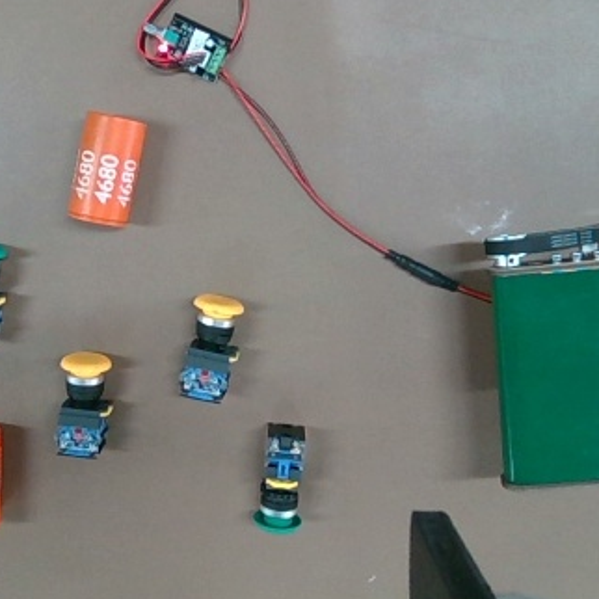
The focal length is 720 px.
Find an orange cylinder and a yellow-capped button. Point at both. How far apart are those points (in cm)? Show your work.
Orange cylinder: at (112, 140), depth ≈ 52.4 cm
Yellow-capped button: at (82, 363), depth ≈ 55.6 cm
Difference across the image ≈ 16.9 cm
Depth difference = 55.6 - 52.4 = 3.2 cm
Total distance = √(difference across the image² + depth difference²) = √(16.9² + 3.2²) = 17.2 cm
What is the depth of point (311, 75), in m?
0.55
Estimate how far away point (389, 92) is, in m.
0.55
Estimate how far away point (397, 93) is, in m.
0.55
